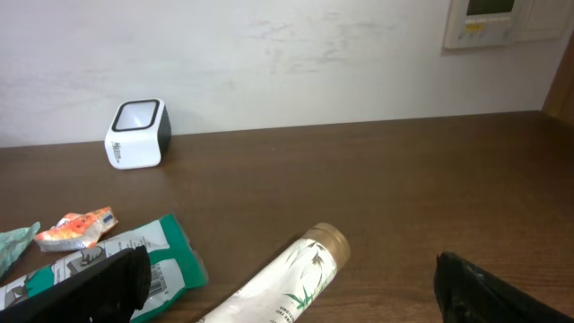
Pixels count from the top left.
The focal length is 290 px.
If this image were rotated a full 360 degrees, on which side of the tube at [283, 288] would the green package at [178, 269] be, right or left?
Left
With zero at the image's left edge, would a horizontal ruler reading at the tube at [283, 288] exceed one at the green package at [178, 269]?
Yes
